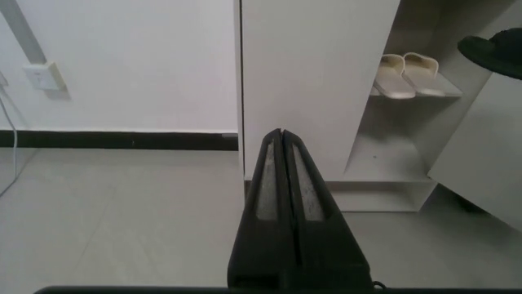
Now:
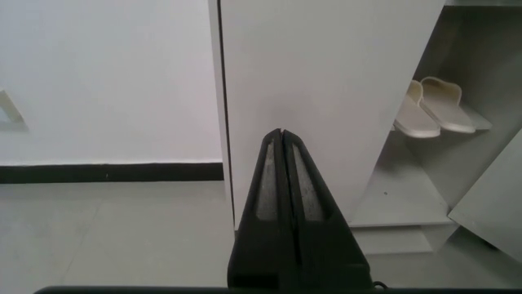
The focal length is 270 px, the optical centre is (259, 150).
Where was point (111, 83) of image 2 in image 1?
[143, 58]
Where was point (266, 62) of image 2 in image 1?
[276, 27]
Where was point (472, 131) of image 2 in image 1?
[442, 94]
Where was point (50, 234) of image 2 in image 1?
[87, 188]
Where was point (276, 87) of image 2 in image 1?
[282, 48]
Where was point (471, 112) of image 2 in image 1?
[445, 82]
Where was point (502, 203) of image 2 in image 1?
[467, 157]
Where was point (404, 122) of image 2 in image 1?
[386, 87]
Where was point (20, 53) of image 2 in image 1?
[72, 30]
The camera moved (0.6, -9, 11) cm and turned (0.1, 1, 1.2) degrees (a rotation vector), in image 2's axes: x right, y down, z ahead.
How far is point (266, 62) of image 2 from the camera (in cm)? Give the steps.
Same point in image 1: (276, 27)
Lens distortion: small
Without the rotation = (276, 27) rotated by (-0.1, -1, -1.2) degrees = (269, 27)
Disparity in y = 27 - 62 = -35 px
Pixels from centre = 27 - 150 = -123 px
Depth = (focal length · move down - pixels from centre · move ahead) / disparity = (270 · (-9) - (-123) · 11) / (-35) = (-2430 - (-1353)) / (-35) = -1077 / (-35) = 30.8 cm
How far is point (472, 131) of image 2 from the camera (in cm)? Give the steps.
Same point in image 1: (442, 94)
Lens distortion: small
Without the rotation = (442, 94) rotated by (-0.1, -1, -1.2) degrees = (434, 91)
Disparity in y = 91 - 131 = -40 px
Pixels from centre = 91 - 150 = -59 px
Depth = (focal length · move down - pixels from centre · move ahead) / disparity = (270 · (-9) - (-59) · 11) / (-40) = (-2430 - (-649)) / (-40) = -1781 / (-40) = 44.5 cm
